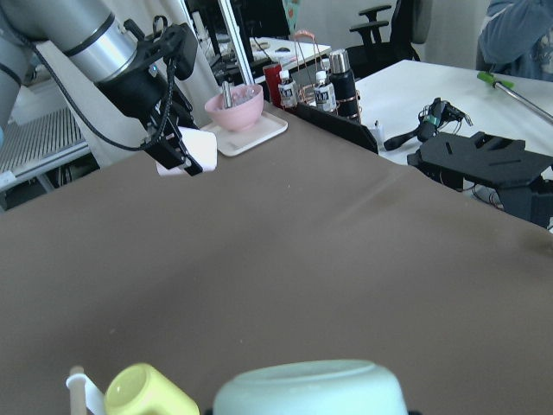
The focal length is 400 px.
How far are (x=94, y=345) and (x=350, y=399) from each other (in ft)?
2.495

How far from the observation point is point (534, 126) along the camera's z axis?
3.485 ft

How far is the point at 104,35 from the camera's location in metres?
0.484

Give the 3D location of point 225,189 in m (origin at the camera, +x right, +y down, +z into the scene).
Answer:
(-0.153, -0.048, 1.166)

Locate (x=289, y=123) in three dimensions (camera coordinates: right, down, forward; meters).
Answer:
(0.045, -0.301, 1.451)

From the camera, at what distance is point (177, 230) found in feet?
3.410

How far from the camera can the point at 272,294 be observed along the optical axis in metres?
0.722

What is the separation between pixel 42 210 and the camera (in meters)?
1.484

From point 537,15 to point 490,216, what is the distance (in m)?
0.796

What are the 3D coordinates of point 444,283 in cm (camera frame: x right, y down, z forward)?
(26.0, 12.0, 62.2)

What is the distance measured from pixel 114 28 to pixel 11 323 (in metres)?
0.743

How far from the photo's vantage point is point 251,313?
0.696m

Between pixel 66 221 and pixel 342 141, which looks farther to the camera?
pixel 66 221

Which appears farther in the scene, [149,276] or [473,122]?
[473,122]

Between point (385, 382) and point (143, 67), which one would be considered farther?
point (143, 67)

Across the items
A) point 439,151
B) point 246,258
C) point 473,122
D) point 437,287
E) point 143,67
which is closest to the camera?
point 143,67

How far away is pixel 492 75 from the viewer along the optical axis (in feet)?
4.350

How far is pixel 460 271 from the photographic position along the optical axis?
2.080ft

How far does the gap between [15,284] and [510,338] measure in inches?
44.16

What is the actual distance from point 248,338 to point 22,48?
20.01 inches

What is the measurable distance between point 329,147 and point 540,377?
2.754 ft

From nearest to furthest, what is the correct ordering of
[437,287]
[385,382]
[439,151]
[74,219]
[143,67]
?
[385,382] → [143,67] → [437,287] → [439,151] → [74,219]

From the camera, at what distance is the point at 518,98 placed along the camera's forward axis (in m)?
1.180
